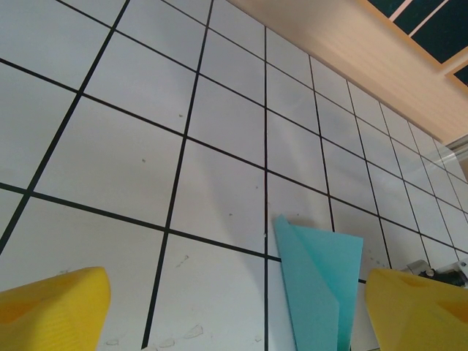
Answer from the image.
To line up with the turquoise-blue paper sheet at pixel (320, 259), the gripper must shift right.
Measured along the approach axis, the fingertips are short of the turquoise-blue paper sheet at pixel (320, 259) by 12.7 centimeters.
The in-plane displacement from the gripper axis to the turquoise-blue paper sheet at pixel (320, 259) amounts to 7.5 centimeters to the right and 10.6 centimeters down.
